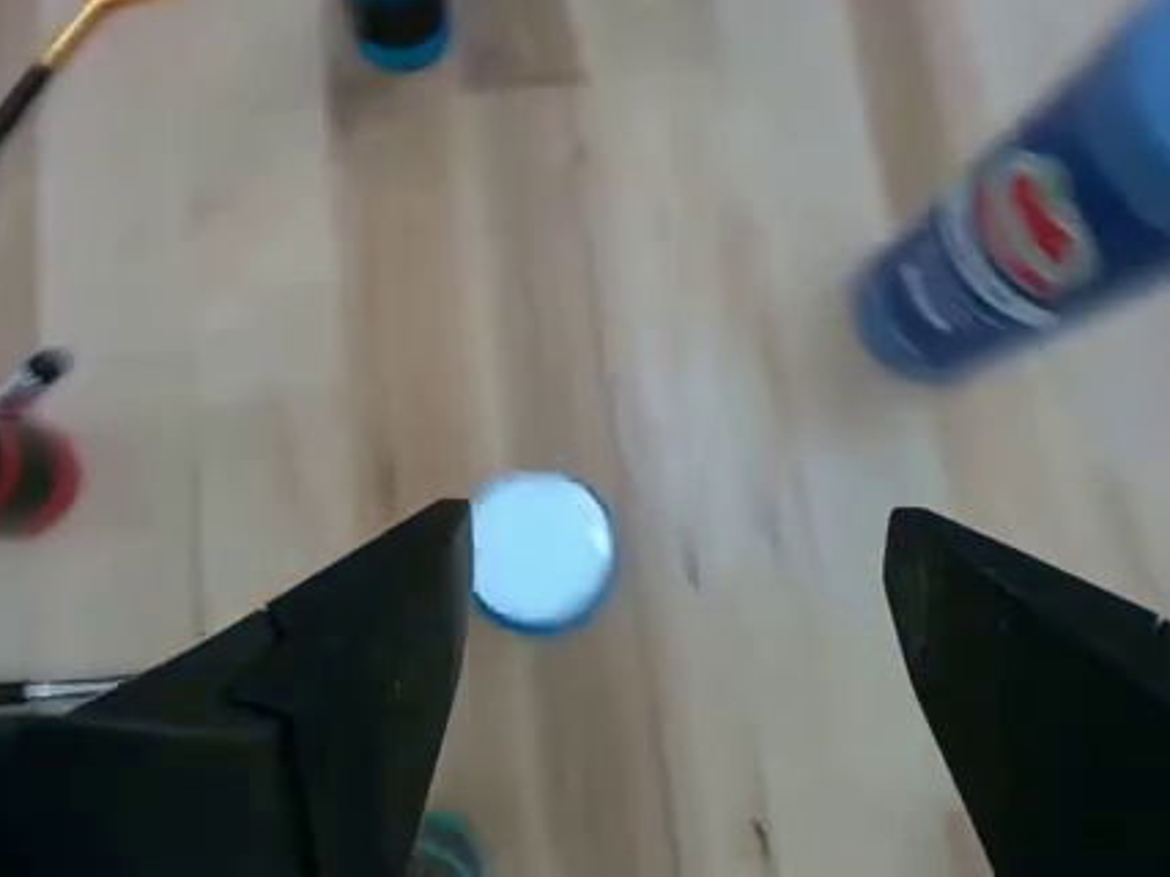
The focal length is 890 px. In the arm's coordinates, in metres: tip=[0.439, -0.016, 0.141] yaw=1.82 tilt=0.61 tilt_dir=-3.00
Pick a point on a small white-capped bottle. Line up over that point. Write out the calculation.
Small white-capped bottle: pixel (541, 549)
Spot straight below the gripper: (598, 580)
Gap right in the picture ≈ -0.018 m
Gap up in the picture ≈ 0.003 m
Picture right, in the arm's axes = (cos(yaw), sin(yaw)) = (cos(1.82), sin(1.82)) = (-0.247, 0.969)
Picture up, in the arm's axes = (-sin(yaw), cos(yaw)) = (-0.969, -0.247)
Move = gap right * picture right + gap up * picture up = -0.018 * (-0.247, 0.969) + 0.003 * (-0.969, -0.247) = (0.002, -0.018) m
Target = tip + move = (0.439, -0.016) + (0.002, -0.018) = (0.441, -0.034) m
Distance to move = sqrt(0.002^2 + (-0.018)^2) = 0.018 m
Lined up to begin with (within 0.02 m)? 0.018 < 0.02, so yes
